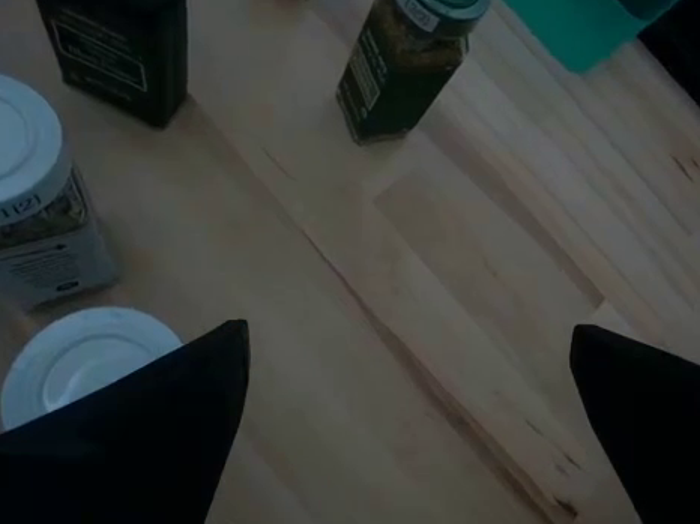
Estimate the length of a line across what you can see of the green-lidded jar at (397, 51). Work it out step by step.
Actual size ≈ 5.3 cm
Edge pixels: (360, 34), (450, 76)
Apparent size = √((450 - 360)² + (76 - 34)²) = 99 px
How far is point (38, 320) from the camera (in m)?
0.218
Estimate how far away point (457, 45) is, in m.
0.240
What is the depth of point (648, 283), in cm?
35.4
